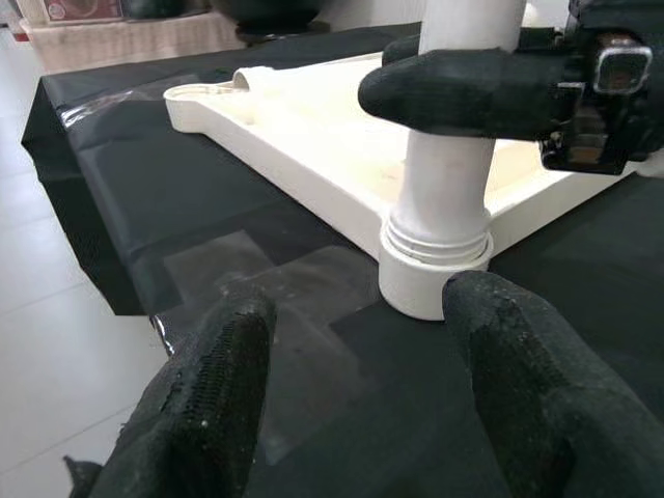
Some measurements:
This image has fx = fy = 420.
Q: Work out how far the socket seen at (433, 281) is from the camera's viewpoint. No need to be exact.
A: 198mm.
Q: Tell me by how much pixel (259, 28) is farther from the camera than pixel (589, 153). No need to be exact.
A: 822mm.
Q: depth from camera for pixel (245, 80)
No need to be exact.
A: 417mm.
